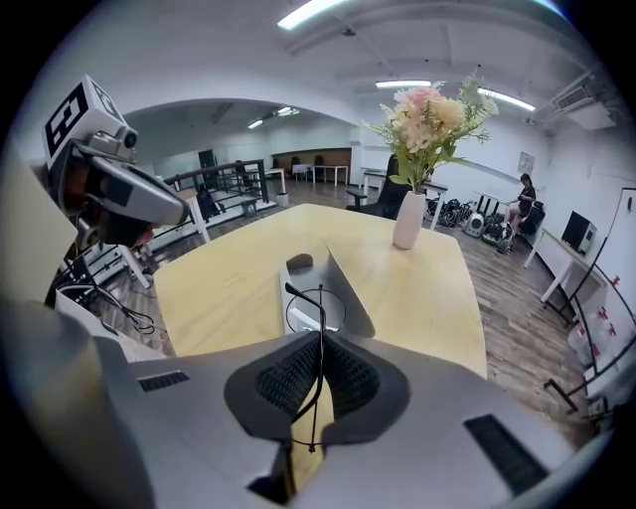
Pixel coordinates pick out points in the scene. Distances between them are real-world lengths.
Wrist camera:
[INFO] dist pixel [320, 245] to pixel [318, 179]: 6.1 m
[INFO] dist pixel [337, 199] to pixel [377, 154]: 2.4 m
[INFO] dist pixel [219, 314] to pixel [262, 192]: 3.3 m
